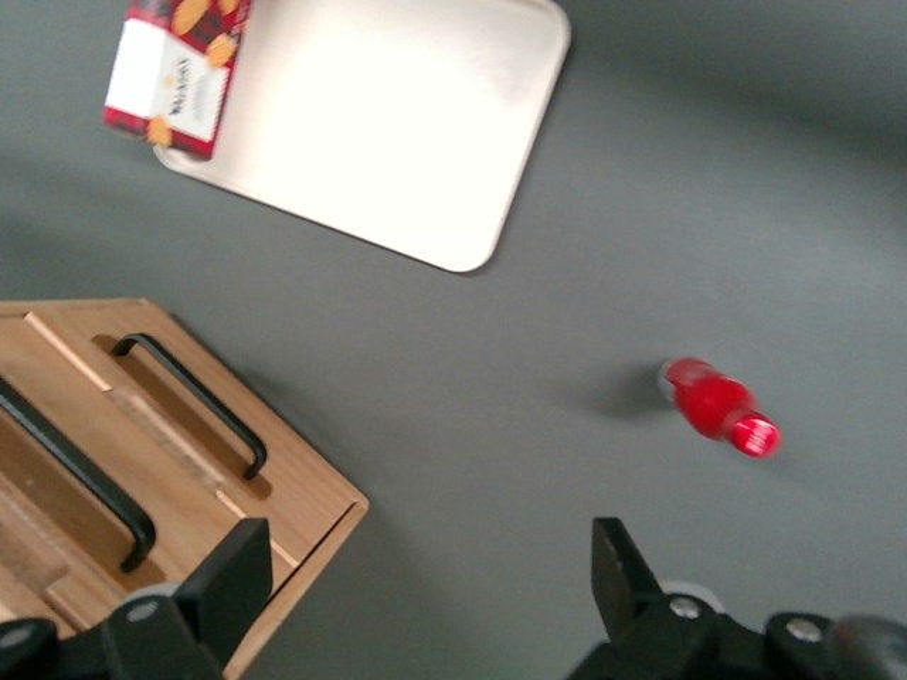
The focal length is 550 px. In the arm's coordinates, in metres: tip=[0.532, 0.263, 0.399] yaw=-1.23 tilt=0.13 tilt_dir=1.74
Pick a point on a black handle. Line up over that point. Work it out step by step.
Black handle: pixel (136, 339)
Spot straight below the gripper: (504, 348)
Gap right in the picture ~ -0.314 m
Gap up in the picture ~ 0.027 m
Picture right, in the arm's axes = (cos(yaw), sin(yaw)) = (cos(-1.23), sin(-1.23)) = (0.334, -0.942)
Picture up, in the arm's axes = (-sin(yaw), cos(yaw)) = (0.942, 0.334)
Move = gap right * picture right + gap up * picture up = -0.314 * (0.334, -0.942) + 0.027 * (0.942, 0.334) = (-0.079, 0.305) m
Target = tip + move = (0.532, 0.263) + (-0.079, 0.305) = (0.453, 0.568) m
Length of the move = sqrt((-0.079)**2 + 0.305**2) = 0.315 m
Lined up to begin with (within 0.02 m)? 0.315 >= 0.02, so no
